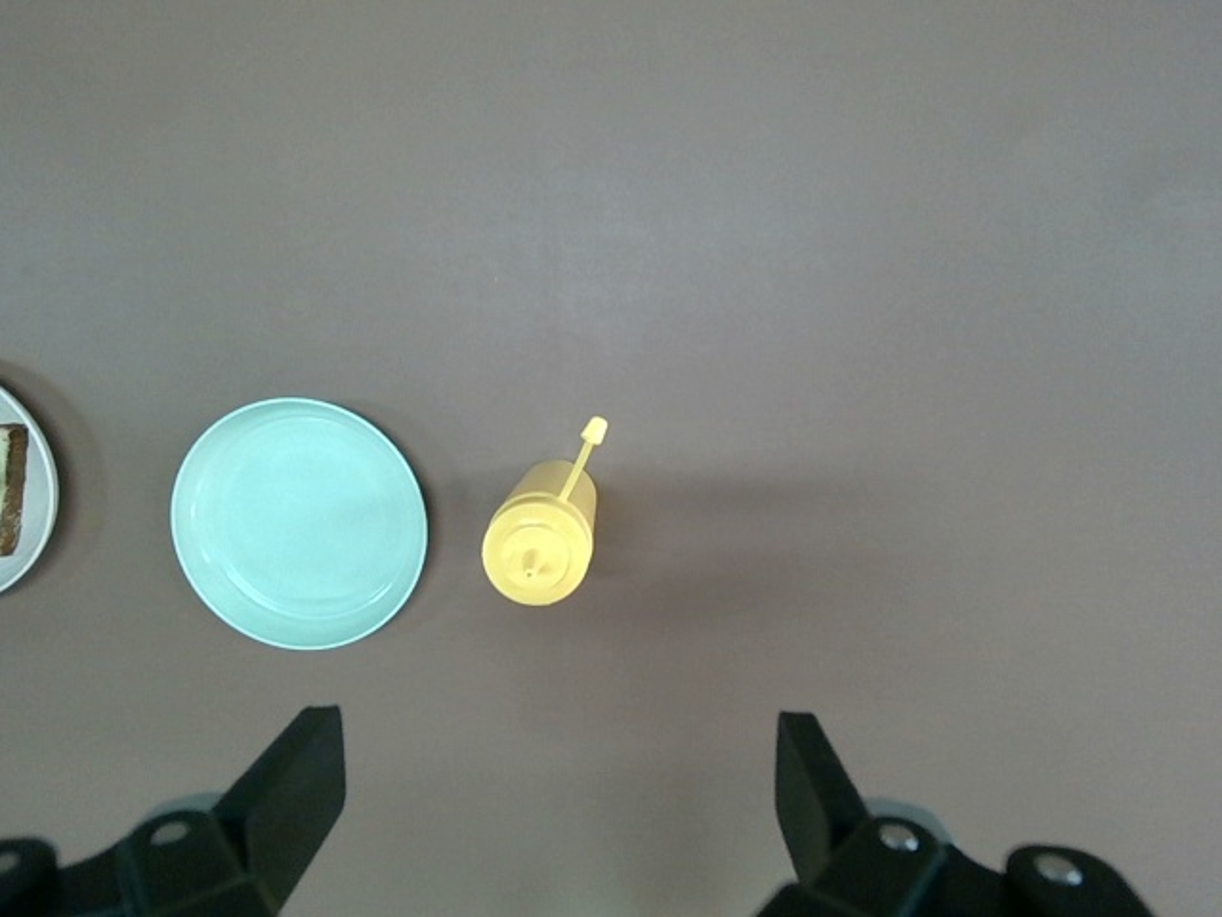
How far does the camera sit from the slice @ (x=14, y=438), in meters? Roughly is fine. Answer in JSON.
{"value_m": 0.57}
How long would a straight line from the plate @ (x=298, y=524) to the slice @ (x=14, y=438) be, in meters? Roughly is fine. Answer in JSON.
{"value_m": 0.23}
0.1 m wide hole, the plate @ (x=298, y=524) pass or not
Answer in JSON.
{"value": false}
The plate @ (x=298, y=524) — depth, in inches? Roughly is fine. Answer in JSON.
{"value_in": 23}
